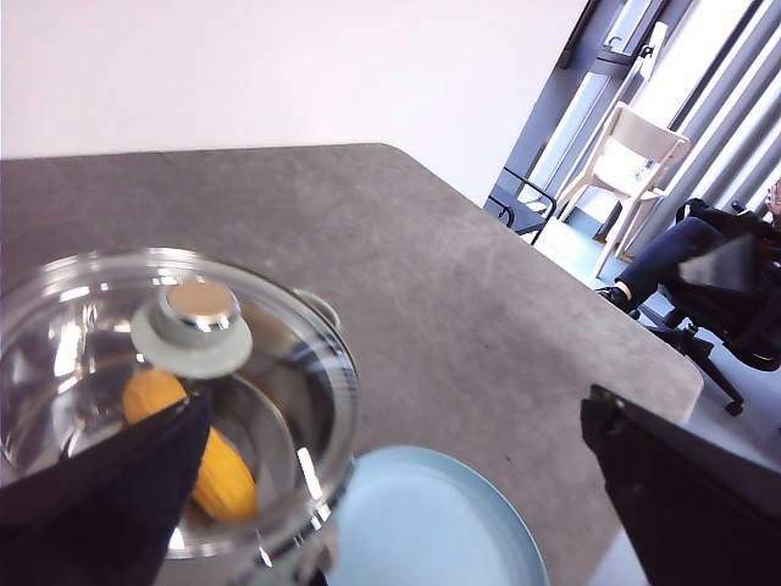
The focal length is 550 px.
Looking down the gripper's axis, how far ahead of the tips is the lid at [73, 355]? Tell me briefly. Answer: Approx. 23.9 cm.
Check whether the corn at [204, 459] sits less than 11 cm away from the jaw tips. (Y/N) Answer: Y
Which way, and how far, should the hand shift sideways to be centered on the lid at [73, 355]? Tell me briefly. Answer: Roughly 23.1 cm to the left for the lid at [73, 355].
